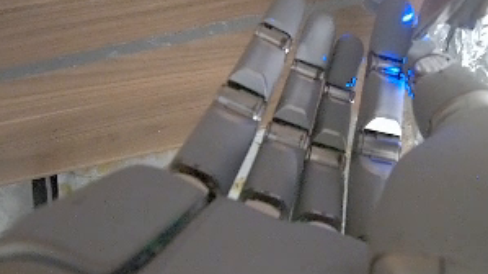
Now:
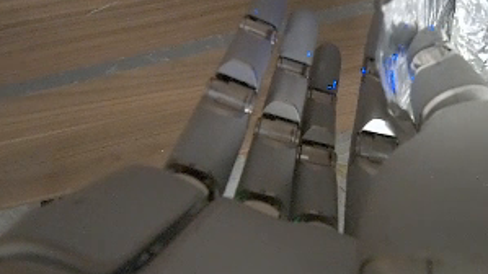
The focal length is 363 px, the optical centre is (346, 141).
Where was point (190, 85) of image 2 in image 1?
[191, 69]
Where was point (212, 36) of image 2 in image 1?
[217, 23]
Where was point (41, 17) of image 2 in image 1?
[42, 2]
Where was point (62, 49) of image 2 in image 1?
[62, 34]
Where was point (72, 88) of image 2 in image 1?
[71, 72]
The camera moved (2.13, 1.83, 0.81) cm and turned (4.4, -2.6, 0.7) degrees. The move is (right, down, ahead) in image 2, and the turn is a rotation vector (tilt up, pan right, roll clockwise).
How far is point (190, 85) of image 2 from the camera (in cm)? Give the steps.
In image 1: (191, 69)
Lens distortion: small, but non-square pixels can throw off triangulation
Depth ≈ 42.0 cm
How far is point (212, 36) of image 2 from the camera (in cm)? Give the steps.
In image 1: (217, 23)
Lens distortion: small, but non-square pixels can throw off triangulation
Depth ≈ 36.4 cm
